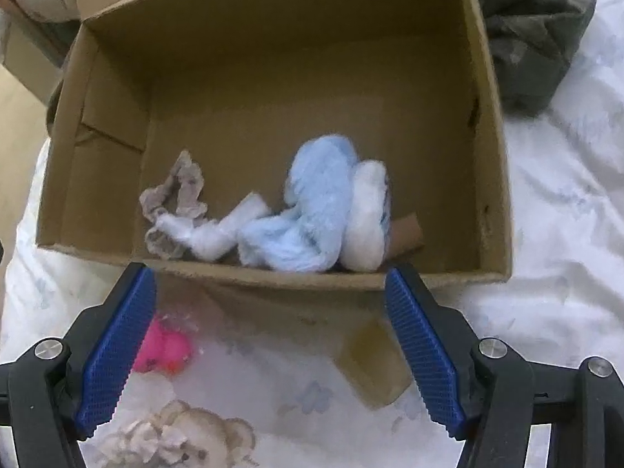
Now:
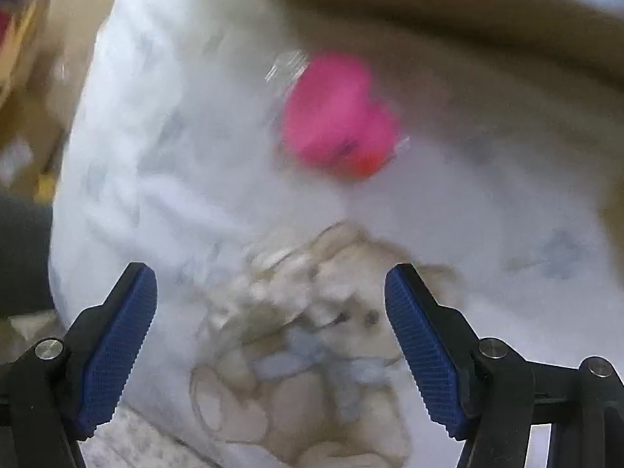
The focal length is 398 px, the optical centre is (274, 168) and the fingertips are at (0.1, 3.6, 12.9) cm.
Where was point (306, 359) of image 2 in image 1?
out of view
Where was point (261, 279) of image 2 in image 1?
[123, 439]
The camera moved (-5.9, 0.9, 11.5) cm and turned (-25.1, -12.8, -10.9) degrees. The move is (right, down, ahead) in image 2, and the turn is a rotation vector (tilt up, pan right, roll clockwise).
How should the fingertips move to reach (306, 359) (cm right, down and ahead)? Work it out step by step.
Same point in image 1: out of view, so can't triangulate
Depth: about 16.3 cm
Right of the camera: about 1.4 cm
Down from the camera: about 8.6 cm
From the fingertips = (right, down, depth) - fingertips = (1.4, 8.6, 16.3) - (0.1, 3.6, 12.9) = (1.3, 5.0, 3.4) cm
Is that point where the fingertips would close? no
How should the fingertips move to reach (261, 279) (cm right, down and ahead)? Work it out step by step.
Same point in image 1: (123, 439)
Lens distortion: too large to triangulate
Depth: about 18.5 cm
Right of the camera = (x - centre x) * depth / focal length = (261 - 274) * 18.5 / 398 = -0.6 cm
Down from the camera = (y - centre y) * depth / focal length = (279 - 168) * 18.5 / 398 = 5.2 cm
From the fingertips = (right, down, depth) - fingertips = (-0.6, 5.2, 18.5) - (0.1, 3.6, 12.9) = (-0.7, 1.6, 5.6) cm
Is that point where the fingertips would close? no
